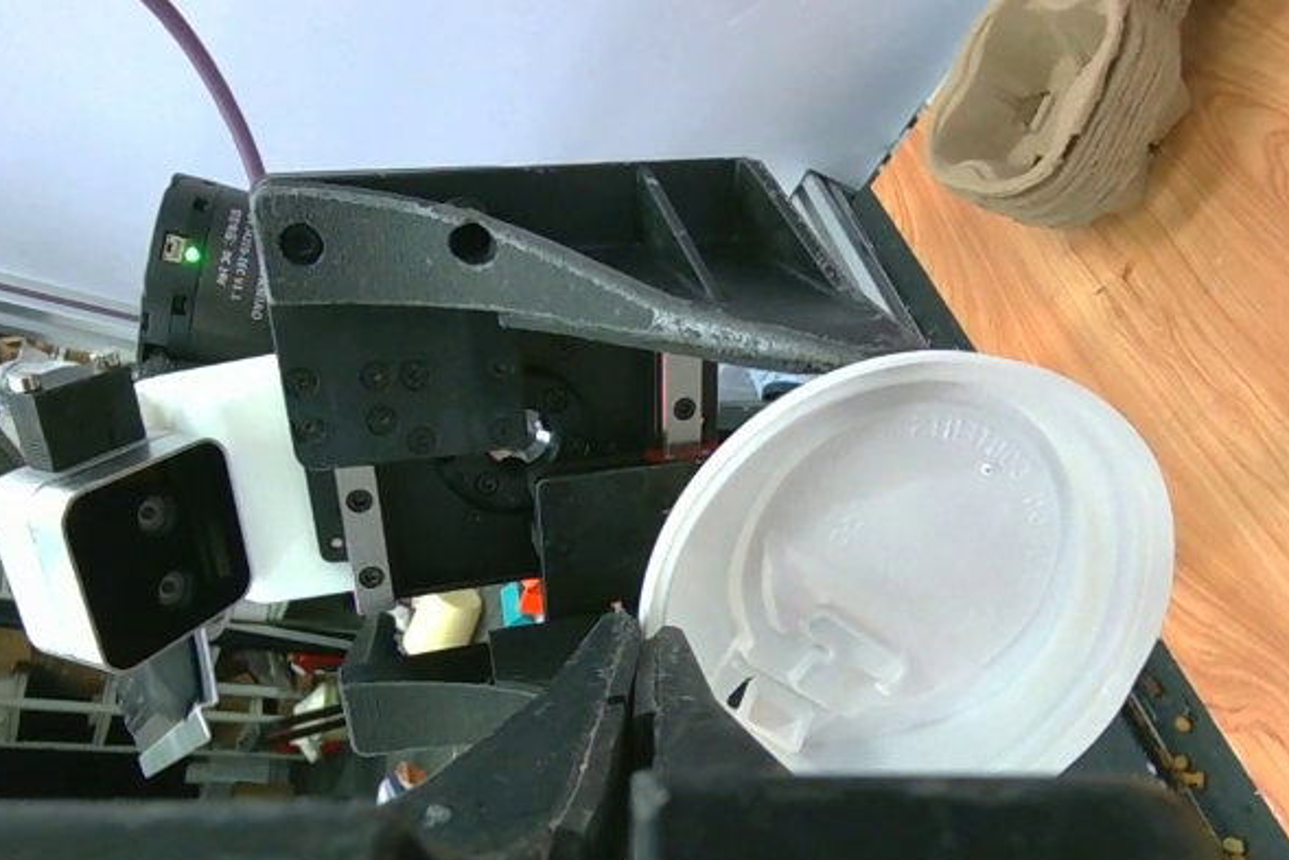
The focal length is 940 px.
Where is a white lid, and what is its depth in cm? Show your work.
Location: (911, 570)
Endpoints: (651, 561), (1171, 561)
Size in pixels = 1171 - 651 = 520 px
Real size ~ 8.8 cm
Distance from the camera = focal length * real size / size in pixels = 940 * 8.8 / 520 = 15.9 cm
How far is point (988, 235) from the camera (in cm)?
55.2
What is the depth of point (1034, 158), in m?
0.479
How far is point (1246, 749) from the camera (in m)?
0.380
